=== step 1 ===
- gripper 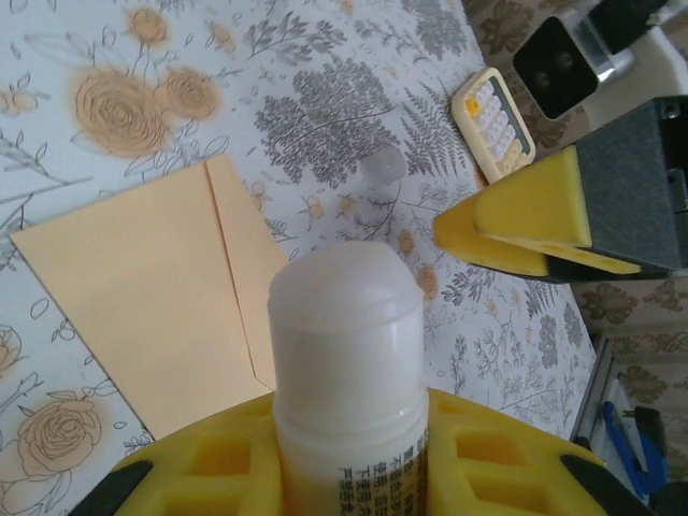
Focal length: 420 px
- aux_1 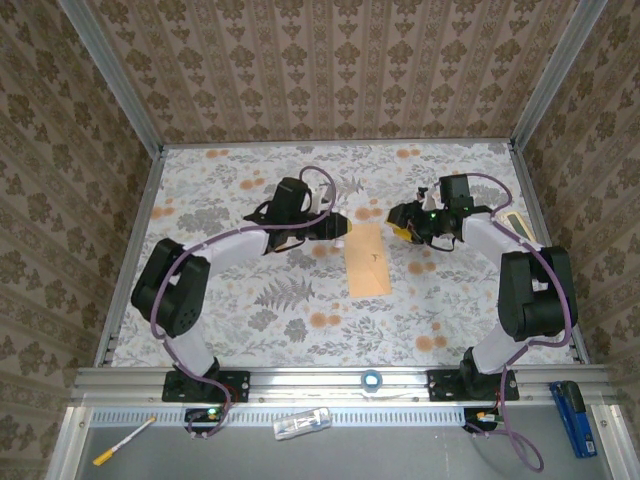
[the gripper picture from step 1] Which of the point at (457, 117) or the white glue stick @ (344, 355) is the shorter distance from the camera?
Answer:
Should be the white glue stick @ (344, 355).
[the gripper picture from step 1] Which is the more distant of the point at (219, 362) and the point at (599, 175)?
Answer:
The farther one is the point at (219, 362).
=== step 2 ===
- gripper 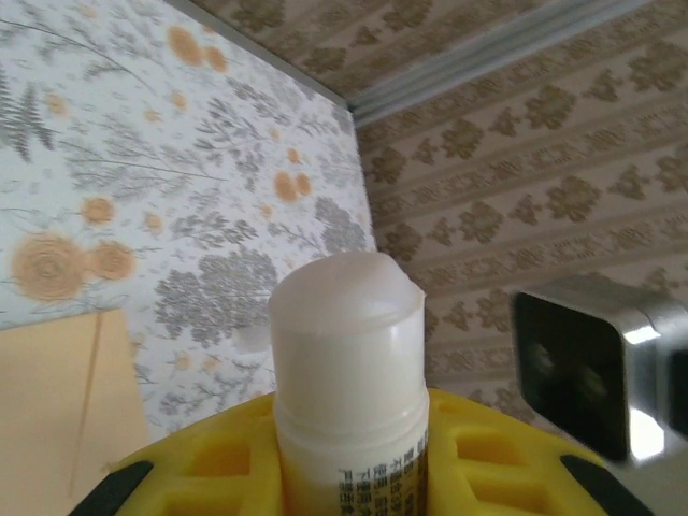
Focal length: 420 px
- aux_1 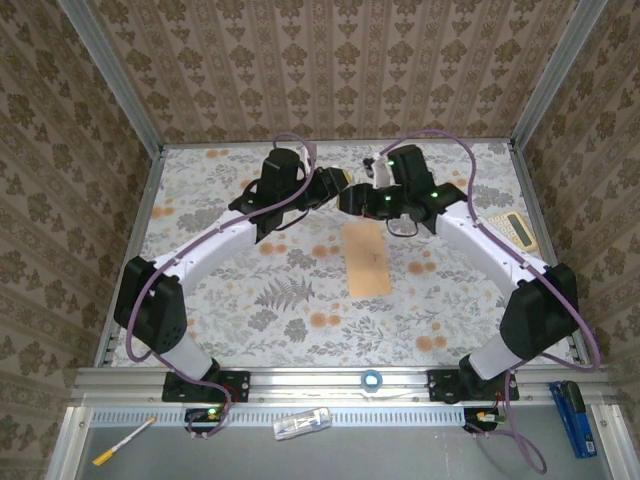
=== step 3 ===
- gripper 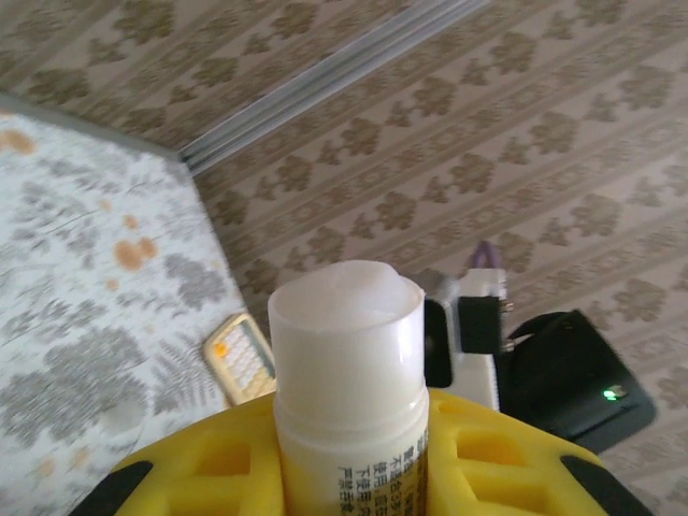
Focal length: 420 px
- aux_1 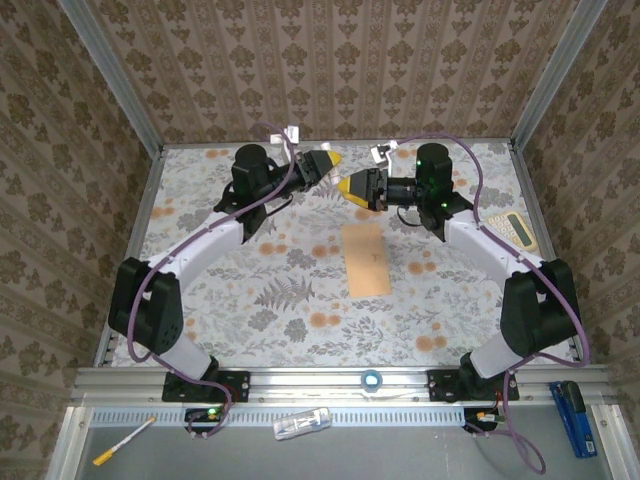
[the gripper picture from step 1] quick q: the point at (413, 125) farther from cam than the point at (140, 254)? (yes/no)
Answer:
yes
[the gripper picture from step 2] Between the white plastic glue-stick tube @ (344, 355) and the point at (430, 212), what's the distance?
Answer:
It comes to 679 mm.
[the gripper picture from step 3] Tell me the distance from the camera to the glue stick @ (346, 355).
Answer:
Around 54 mm.
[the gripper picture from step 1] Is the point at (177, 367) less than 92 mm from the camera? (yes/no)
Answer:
no
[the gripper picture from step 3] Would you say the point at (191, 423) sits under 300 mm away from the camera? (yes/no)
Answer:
no
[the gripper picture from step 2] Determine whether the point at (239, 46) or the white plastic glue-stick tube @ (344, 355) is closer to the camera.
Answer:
The white plastic glue-stick tube @ (344, 355) is the nearer one.
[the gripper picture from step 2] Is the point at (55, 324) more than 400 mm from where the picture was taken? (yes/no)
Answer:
no
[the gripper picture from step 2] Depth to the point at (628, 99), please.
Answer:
Looks like 565 mm.
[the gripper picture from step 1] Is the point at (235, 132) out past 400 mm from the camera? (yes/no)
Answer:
no
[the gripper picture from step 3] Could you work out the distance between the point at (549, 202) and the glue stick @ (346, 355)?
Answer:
Approximately 679 mm.
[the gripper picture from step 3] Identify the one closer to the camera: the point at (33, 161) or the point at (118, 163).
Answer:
The point at (33, 161) is nearer.
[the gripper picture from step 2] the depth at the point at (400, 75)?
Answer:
706 mm from the camera.
